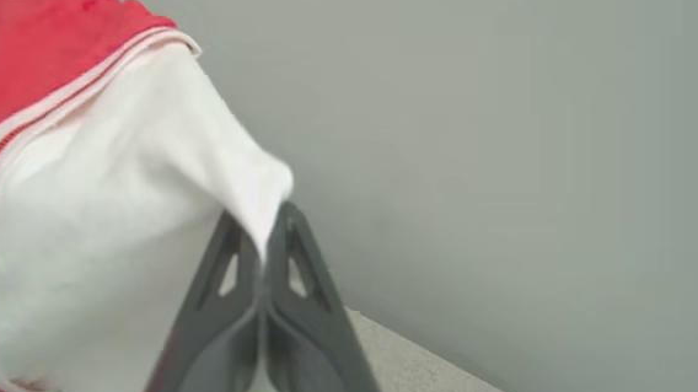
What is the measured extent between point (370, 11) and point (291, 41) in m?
0.080

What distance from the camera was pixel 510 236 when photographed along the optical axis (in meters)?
0.567

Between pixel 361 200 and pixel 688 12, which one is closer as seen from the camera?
pixel 688 12

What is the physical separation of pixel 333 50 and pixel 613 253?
28.5cm

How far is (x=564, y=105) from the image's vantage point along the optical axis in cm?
48.2

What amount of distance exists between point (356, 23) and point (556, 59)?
0.154 m

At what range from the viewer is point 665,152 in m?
0.477

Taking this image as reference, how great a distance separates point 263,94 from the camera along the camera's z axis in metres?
0.579

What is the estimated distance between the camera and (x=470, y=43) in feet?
1.579

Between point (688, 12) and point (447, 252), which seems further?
point (447, 252)

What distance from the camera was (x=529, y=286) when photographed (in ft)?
1.932

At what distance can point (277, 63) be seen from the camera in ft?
1.820

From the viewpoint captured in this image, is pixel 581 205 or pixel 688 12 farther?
pixel 581 205

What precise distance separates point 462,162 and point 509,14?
0.135 metres

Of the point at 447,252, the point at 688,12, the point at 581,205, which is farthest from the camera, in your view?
the point at 447,252

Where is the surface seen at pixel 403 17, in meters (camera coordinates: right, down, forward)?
(0.043, -0.142, 0.488)

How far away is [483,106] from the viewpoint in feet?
1.664

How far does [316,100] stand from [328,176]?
0.083 metres

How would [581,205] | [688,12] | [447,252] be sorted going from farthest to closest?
[447,252]
[581,205]
[688,12]

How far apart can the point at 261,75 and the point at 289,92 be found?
3.2 centimetres

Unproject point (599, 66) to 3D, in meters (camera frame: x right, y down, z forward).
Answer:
(0.175, -0.092, 0.459)

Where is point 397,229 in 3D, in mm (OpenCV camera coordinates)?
(45, 32, 609)

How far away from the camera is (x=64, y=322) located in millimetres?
129
